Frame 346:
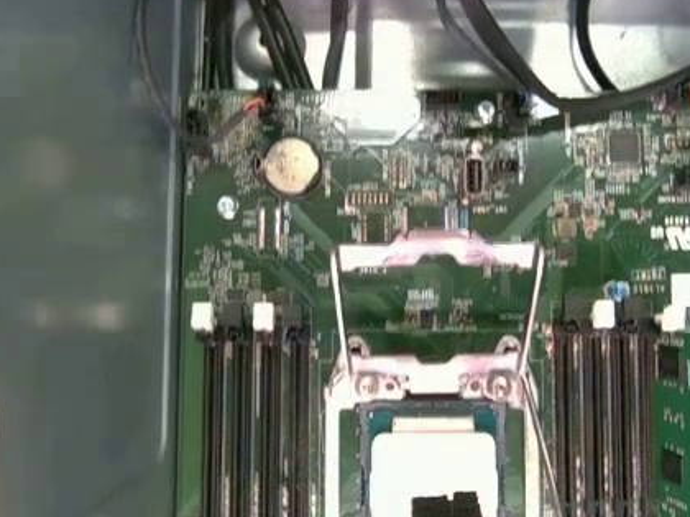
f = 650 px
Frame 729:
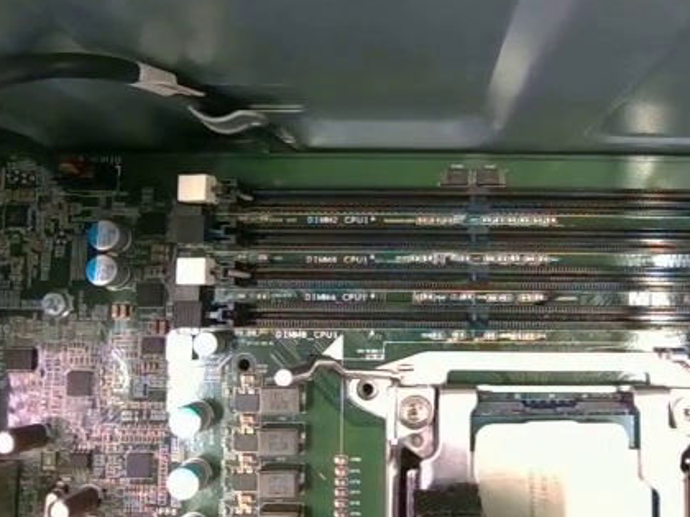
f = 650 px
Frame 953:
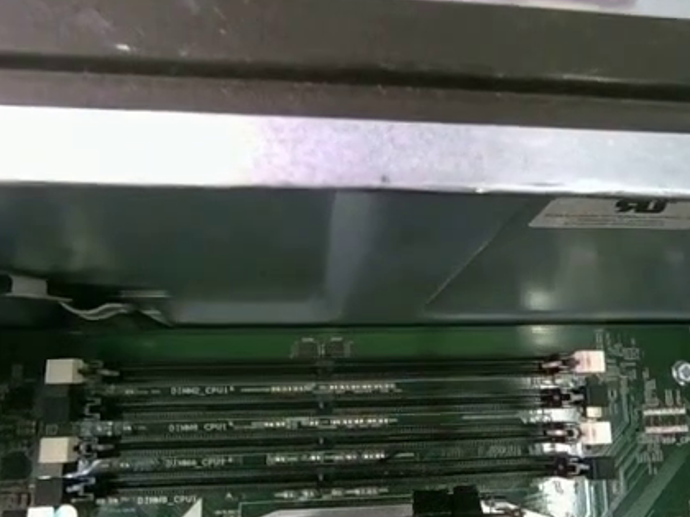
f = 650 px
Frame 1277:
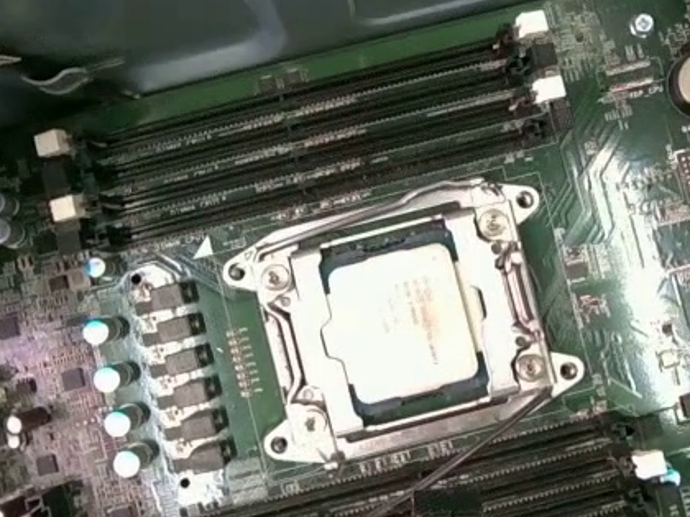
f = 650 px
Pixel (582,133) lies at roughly 20.4cm from the camera.
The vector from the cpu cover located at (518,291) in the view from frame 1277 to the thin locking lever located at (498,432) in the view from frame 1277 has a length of 4.5cm.
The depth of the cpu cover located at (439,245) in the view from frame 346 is 23.5cm.
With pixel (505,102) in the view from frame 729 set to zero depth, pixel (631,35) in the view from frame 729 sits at -3.6cm.
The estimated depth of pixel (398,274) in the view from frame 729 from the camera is 17.1cm.
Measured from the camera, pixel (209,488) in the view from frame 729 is 17.2cm away.
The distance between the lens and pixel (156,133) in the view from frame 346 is 22.8cm.
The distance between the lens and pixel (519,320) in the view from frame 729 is 16.7cm.
